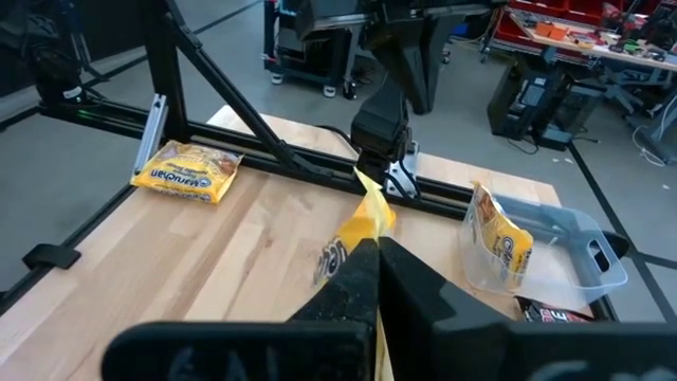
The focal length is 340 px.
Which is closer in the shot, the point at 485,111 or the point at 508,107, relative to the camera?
the point at 508,107

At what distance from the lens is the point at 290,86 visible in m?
2.727

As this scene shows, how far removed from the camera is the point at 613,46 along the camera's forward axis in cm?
244.0

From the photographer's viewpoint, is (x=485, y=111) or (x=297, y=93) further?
(x=485, y=111)

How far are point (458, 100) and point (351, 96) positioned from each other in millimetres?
1036

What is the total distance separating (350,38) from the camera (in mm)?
2558

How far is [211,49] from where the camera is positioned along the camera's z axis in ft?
9.985

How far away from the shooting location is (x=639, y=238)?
6.511 ft

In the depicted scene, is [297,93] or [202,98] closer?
[202,98]

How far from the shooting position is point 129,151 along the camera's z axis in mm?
1868

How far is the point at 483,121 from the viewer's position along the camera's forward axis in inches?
111.66

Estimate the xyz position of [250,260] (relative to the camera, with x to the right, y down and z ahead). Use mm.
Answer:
(-124, 95, 473)

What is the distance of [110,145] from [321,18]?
2.096 m

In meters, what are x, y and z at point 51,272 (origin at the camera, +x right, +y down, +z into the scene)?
(-0.357, 0.099, 0.417)

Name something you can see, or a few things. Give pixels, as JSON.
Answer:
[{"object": "yellow packet", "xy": [368, 216]}]

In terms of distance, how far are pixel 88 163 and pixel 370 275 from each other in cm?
213.9

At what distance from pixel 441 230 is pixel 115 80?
104.53 inches

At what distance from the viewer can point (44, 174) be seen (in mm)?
1655
